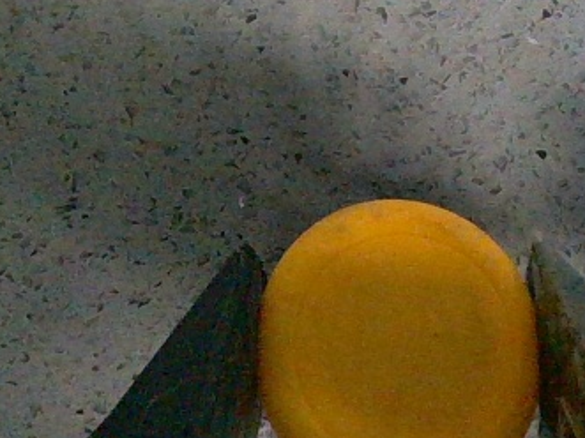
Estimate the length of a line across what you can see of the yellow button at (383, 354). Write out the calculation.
True span ≈ 3.5 cm
Edges: (258, 354), (536, 354)
Span in pixels = 536 - 258 = 278 px
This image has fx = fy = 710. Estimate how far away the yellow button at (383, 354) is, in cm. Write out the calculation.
Depth = focal length × true span / span in pixels = 710 × 3.5 / 278 = 8.9 cm
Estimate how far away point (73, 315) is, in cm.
16.5
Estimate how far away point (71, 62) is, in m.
0.19
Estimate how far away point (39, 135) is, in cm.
18.0
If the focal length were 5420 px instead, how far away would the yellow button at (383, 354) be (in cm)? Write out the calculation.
Depth = focal length × true span / span in pixels = 5420 × 3.5 / 278 = 68.2 cm
